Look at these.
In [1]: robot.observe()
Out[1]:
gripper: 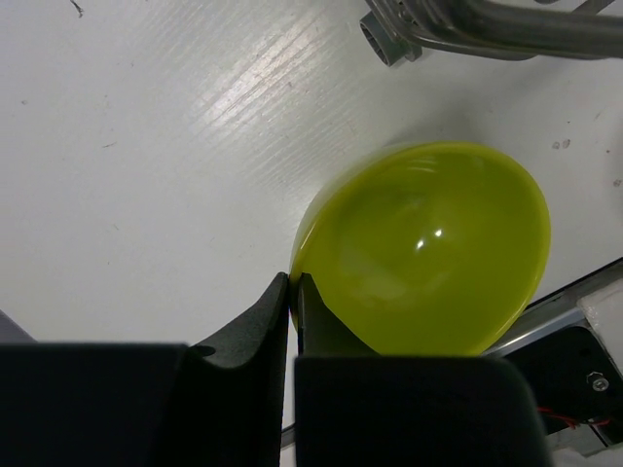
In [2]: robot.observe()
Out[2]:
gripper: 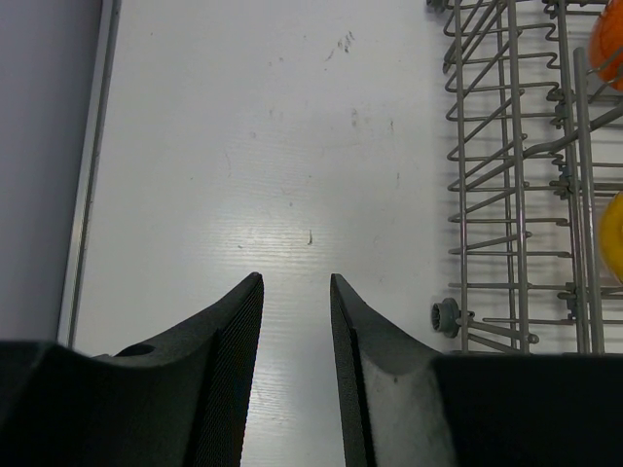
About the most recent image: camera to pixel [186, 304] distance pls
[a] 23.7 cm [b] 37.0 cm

b

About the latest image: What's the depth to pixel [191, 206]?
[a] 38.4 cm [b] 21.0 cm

a

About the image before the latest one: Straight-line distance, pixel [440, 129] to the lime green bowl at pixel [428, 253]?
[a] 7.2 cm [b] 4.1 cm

a

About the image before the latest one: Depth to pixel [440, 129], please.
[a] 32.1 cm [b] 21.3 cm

b

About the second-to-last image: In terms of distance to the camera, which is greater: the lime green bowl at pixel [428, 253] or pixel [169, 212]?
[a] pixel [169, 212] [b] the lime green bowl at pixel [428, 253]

a

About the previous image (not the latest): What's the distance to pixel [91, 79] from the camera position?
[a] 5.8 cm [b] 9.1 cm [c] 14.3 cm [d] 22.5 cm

d

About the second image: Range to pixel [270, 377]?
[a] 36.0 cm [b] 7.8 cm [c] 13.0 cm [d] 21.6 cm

a

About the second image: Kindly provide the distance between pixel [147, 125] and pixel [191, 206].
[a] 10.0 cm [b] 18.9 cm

a

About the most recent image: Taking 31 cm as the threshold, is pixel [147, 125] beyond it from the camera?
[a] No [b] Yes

b

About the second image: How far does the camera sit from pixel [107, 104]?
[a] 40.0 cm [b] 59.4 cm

a

